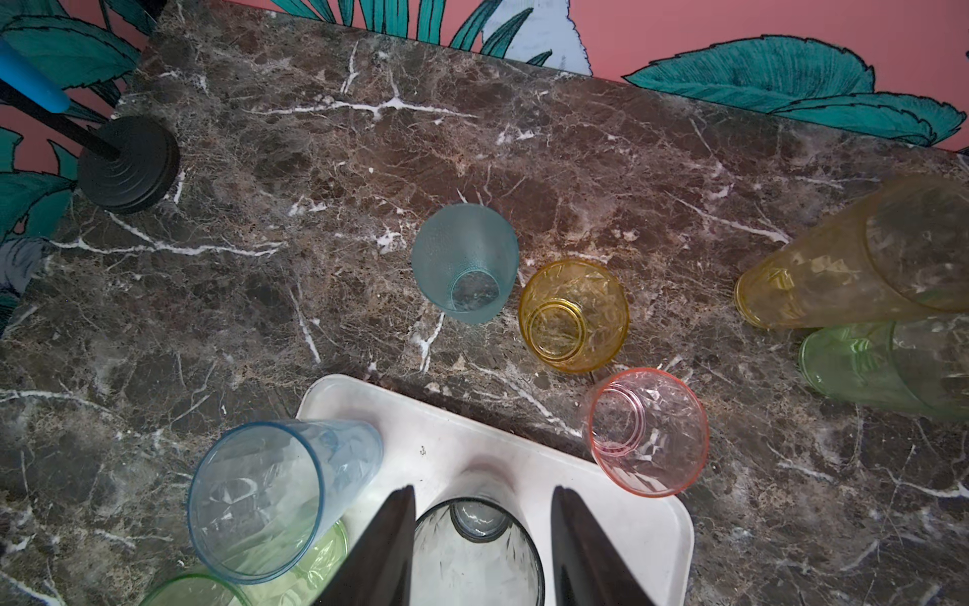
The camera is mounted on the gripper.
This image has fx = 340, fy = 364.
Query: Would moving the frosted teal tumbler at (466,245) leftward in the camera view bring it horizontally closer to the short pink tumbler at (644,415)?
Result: No.
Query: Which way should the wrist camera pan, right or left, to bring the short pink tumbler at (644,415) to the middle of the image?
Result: Right.
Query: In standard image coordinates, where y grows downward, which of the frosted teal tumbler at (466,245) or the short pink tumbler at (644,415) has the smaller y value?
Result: The frosted teal tumbler.
